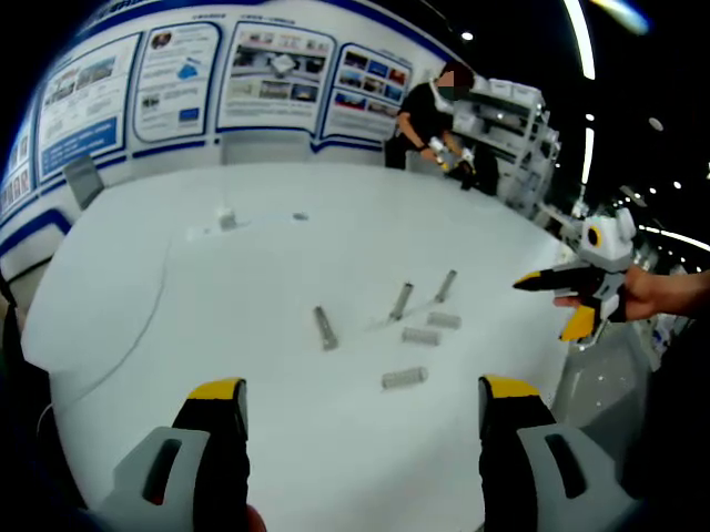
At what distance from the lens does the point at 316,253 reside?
40.9cm

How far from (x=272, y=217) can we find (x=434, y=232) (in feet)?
1.371

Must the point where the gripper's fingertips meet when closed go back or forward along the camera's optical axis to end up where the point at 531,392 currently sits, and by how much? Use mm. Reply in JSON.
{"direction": "back", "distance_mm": 45}

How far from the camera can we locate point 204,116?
1284 millimetres

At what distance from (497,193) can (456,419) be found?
8.041 ft

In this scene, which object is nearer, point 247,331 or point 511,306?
point 247,331

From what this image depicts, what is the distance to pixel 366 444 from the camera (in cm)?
17.5

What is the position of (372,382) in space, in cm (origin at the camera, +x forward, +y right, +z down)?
(23.4, 1.4, 12.0)

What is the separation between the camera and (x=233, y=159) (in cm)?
81.7

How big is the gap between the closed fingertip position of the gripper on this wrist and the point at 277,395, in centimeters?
13.3

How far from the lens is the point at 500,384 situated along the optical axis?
8.5cm

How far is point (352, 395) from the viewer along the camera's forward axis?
21.7 cm

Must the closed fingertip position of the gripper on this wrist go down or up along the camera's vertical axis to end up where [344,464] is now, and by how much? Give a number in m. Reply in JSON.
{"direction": "down", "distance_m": 0.112}

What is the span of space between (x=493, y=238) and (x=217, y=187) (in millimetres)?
908

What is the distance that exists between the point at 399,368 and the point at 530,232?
126.6 centimetres

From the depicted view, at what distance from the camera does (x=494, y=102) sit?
175.9 cm

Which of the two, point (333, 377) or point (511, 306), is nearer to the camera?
point (333, 377)

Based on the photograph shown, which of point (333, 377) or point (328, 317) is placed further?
point (328, 317)

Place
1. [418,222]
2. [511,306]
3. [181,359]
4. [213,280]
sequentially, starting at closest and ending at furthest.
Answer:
[181,359] < [213,280] < [511,306] < [418,222]

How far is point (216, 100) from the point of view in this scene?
1250 millimetres

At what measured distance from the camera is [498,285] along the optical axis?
46.7 centimetres

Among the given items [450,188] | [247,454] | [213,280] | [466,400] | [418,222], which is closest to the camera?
[247,454]

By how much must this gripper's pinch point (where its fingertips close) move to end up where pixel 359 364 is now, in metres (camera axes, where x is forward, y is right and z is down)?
(0.135, -0.003, 0.046)

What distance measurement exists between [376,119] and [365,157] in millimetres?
484

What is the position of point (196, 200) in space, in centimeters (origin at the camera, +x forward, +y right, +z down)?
(48.9, -42.5, -18.7)

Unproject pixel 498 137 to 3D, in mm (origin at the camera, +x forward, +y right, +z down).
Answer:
(3140, 2465, -2364)

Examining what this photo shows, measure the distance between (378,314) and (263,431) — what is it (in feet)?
0.697
